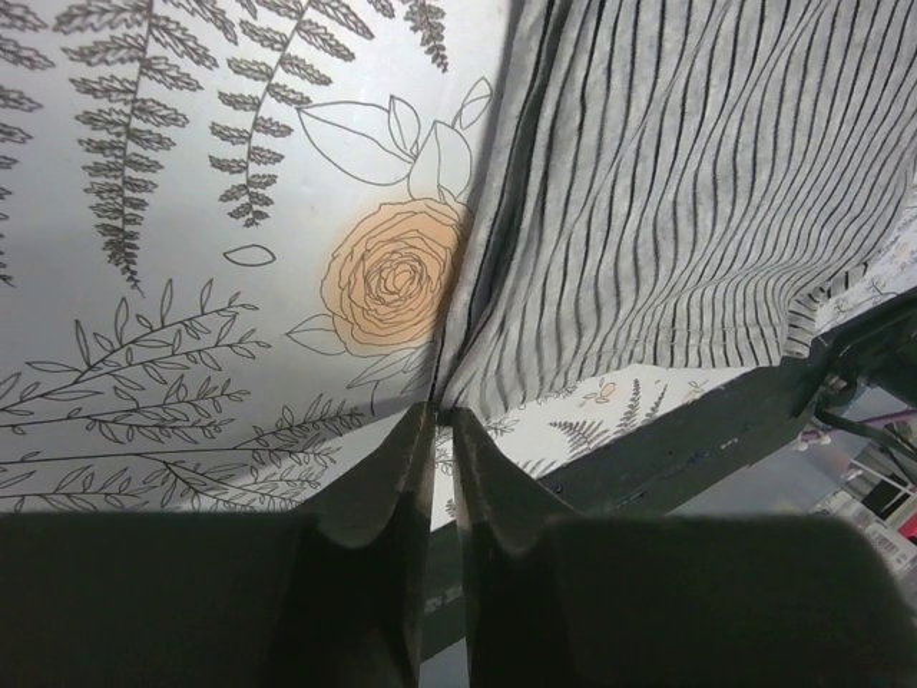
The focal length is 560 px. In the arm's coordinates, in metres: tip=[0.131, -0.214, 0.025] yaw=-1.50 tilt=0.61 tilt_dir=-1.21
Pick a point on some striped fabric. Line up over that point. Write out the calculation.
Striped fabric: at (702, 161)
Where the gripper would land: (423, 395)
Gap right in the image ≈ 0.086 m
Gap up in the image ≈ 0.051 m
Image right, in the arm's axes = (cos(yaw), sin(yaw)) = (cos(-1.50), sin(-1.50)) = (0.071, -0.997)
Image up, in the arm's axes = (-sin(yaw), cos(yaw)) = (0.997, 0.071)
Move = gap right × image right + gap up × image up = 0.086 × (0.071, -0.997) + 0.051 × (0.997, 0.071) = (0.057, -0.082) m
Target = tip + move = (0.131, -0.214) + (0.057, -0.082) = (0.188, -0.296) m
Distance to move = √(0.057² + (-0.082)²) = 0.100 m
Lined up before the move (within 0.02 m)? 0.100 ≥ 0.02, so no
